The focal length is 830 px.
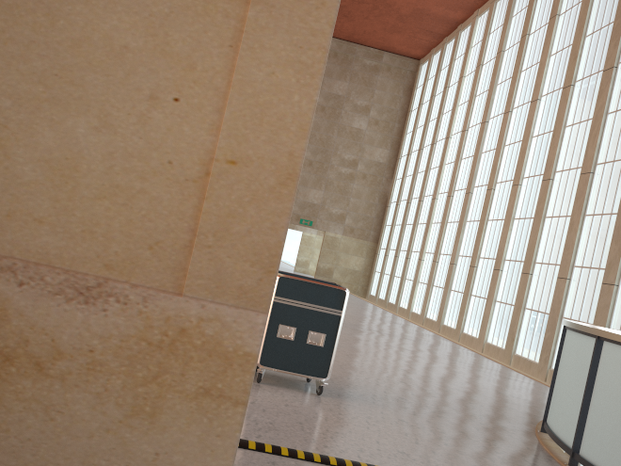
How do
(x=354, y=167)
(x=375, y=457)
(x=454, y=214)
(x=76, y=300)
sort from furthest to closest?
(x=354, y=167) > (x=454, y=214) > (x=375, y=457) > (x=76, y=300)

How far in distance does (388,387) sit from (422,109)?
144 feet

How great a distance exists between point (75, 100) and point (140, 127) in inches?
16.6

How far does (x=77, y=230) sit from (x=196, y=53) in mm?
1321

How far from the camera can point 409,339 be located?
25.6 m

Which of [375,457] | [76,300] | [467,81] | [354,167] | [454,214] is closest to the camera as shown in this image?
[76,300]

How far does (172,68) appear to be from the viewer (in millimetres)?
5227

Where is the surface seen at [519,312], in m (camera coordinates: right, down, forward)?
(7.55, 2.85, 29.80)

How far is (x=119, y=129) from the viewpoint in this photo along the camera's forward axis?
5193mm

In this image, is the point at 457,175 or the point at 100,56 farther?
the point at 457,175

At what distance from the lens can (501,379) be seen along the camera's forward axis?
767 inches

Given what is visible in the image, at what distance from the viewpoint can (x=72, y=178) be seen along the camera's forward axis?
5163 millimetres

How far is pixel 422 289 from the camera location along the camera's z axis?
44.8 meters

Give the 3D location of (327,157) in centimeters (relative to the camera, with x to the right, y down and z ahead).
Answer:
(126, -539, 5965)

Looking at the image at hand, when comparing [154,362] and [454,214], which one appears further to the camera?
[454,214]

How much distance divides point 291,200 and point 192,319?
97 cm

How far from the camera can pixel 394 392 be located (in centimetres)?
1350

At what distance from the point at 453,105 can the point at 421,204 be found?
6180 millimetres

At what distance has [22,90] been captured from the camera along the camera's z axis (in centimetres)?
513

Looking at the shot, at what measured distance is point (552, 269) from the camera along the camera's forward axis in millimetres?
28115

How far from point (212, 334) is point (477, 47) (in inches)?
1672

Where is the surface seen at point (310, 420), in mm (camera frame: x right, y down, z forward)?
(7, 2180, 9680)
